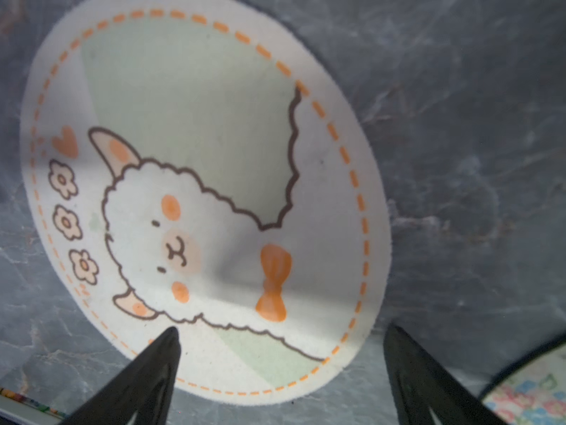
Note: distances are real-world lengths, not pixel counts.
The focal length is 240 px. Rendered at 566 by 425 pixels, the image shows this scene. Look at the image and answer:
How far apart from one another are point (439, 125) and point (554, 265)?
56mm

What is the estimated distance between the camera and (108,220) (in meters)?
0.115

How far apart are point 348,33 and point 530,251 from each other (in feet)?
0.280

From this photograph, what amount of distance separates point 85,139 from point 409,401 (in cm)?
16.4

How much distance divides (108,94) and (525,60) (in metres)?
0.139

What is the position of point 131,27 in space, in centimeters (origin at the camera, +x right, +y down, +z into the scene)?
(-5.5, -6.3, 8.5)

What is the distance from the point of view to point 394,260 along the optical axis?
0.288 feet

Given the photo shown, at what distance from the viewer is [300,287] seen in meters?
0.101

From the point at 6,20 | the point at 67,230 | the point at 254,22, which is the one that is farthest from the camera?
the point at 67,230

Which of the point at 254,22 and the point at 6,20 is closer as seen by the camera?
the point at 254,22

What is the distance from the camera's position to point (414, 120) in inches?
2.89

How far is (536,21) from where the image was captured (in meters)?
0.061

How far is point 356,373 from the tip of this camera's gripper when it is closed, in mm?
38

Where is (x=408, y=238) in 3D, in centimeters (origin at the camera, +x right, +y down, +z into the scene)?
(4.4, 0.9, 8.4)

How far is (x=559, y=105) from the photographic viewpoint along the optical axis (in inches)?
2.55

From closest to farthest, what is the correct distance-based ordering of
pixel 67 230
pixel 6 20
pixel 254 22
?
pixel 254 22
pixel 6 20
pixel 67 230

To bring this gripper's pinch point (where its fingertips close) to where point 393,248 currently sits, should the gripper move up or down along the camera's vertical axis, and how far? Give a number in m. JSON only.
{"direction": "up", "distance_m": 0.037}

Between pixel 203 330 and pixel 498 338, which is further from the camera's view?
pixel 203 330

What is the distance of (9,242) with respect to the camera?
14.0 cm

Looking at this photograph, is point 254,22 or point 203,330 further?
point 203,330

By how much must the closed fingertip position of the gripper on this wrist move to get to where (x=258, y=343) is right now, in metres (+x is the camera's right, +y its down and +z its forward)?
(-0.011, 0.010, 0.020)

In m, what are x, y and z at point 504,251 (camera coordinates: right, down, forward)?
(0.072, 0.012, 0.078)

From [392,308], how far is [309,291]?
3.3 centimetres

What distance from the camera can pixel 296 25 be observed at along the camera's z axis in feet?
0.239

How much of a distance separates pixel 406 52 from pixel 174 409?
0.207 metres

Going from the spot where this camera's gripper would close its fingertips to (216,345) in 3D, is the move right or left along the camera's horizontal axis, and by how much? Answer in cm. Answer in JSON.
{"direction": "left", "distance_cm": 3.3}

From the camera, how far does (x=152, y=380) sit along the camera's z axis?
80 millimetres
